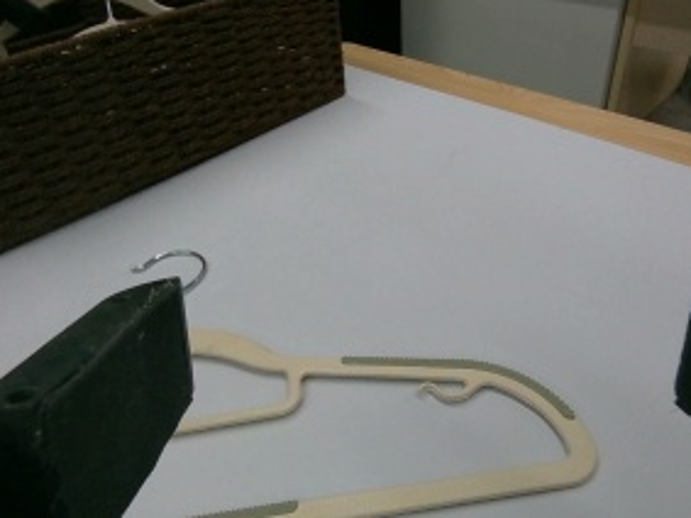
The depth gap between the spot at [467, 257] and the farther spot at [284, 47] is 14.2 cm.
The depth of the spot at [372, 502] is 22.5 cm.
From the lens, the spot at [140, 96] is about 41.7 cm away.
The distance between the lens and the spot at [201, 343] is 30.8 cm.
